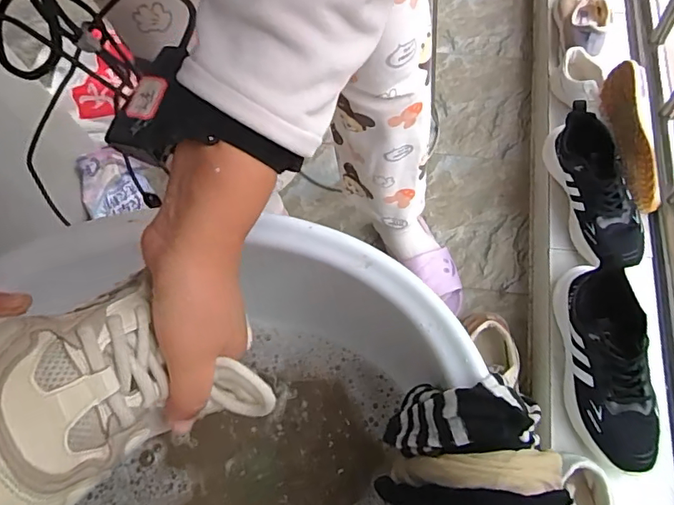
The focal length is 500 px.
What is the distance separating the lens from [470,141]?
102.5 cm

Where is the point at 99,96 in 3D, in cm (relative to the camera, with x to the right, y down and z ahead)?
(-50.5, -34.1, 115.0)

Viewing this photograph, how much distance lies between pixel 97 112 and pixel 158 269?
1017 mm

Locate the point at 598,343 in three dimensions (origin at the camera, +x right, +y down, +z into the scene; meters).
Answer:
(0.336, 0.117, 0.600)

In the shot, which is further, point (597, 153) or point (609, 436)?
point (597, 153)

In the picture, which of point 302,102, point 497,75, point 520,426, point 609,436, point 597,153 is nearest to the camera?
point 302,102

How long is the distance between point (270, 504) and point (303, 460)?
5.2 centimetres

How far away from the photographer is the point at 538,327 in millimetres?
807

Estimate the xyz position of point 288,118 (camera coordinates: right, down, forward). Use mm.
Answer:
(-25, -73, 274)

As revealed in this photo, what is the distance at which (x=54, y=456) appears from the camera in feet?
0.763

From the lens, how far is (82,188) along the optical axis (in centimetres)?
96.5

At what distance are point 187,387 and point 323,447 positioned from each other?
0.298m

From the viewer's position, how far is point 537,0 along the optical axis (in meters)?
1.148

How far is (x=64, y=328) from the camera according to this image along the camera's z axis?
0.878 ft

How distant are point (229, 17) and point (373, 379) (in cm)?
41.9

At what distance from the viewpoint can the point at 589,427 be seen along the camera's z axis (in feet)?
2.014

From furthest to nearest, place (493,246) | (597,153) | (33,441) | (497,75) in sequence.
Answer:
(497,75) > (493,246) > (597,153) > (33,441)

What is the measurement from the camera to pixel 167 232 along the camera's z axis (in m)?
0.290

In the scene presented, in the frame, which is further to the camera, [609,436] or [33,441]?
[609,436]

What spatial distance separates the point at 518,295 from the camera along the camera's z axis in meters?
0.852

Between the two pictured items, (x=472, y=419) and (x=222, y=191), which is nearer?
(x=222, y=191)

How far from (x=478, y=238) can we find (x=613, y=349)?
0.369 meters

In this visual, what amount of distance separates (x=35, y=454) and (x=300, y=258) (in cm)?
43.2
